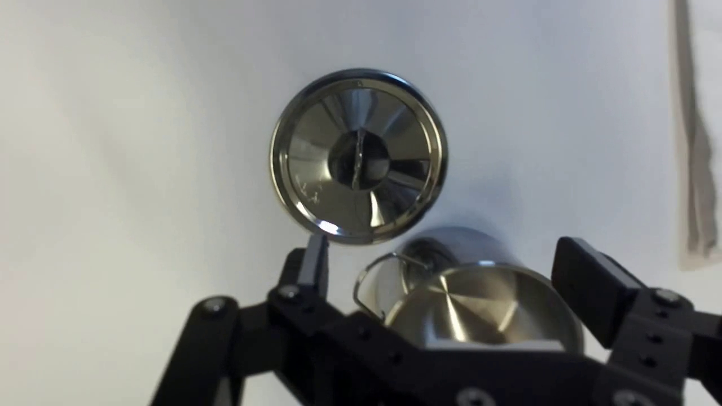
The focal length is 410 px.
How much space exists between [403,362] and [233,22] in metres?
0.197

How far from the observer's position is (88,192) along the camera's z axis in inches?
9.48

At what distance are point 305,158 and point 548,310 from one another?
0.469 feet

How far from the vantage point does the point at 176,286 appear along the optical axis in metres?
0.255

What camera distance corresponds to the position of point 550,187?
0.778 ft

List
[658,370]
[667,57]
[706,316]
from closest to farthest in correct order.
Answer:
[658,370] < [706,316] < [667,57]

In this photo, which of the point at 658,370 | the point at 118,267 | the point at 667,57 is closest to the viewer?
the point at 658,370

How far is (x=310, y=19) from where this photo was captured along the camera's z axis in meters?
0.214

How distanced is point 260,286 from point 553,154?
7.40 inches

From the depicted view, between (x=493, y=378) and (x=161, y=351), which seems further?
(x=161, y=351)

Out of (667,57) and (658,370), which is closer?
(658,370)

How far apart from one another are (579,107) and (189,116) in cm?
21.3

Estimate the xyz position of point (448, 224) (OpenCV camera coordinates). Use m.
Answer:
(0.051, 0.011, 0.242)

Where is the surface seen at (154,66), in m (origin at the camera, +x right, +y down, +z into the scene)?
(-0.111, -0.074, 0.221)

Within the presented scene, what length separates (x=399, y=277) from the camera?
0.208m

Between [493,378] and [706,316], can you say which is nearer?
[493,378]

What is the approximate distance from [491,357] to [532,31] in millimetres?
184

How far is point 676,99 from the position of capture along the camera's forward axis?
8.78 inches

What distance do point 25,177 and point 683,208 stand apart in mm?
381

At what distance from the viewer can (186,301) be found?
25.8 centimetres

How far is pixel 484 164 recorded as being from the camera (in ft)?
0.767

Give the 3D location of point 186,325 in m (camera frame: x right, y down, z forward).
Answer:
(-0.043, 0.030, 0.101)

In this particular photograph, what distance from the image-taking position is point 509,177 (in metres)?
0.236
